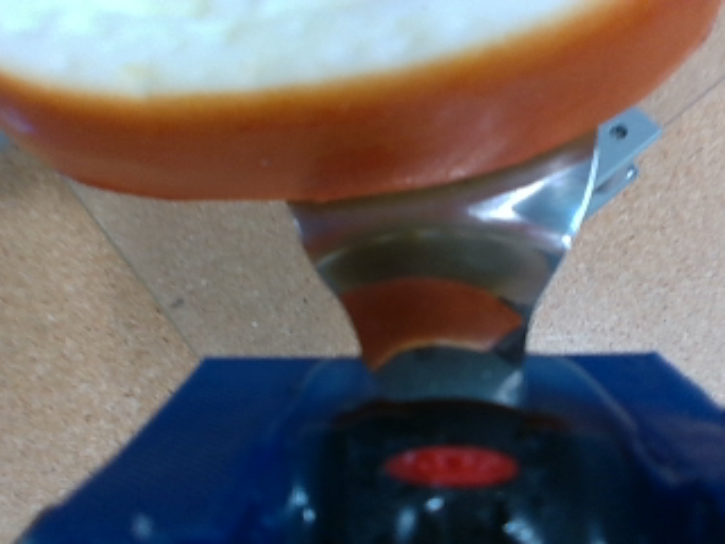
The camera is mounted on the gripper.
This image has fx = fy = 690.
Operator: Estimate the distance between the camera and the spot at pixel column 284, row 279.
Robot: 33.8 centimeters
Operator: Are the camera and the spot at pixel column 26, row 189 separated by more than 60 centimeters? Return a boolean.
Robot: False
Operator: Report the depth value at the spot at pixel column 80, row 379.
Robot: 33.2 centimeters
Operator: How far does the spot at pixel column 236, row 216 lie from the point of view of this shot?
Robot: 34.8 centimeters
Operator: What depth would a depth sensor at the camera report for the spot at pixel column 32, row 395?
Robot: 33.1 centimeters
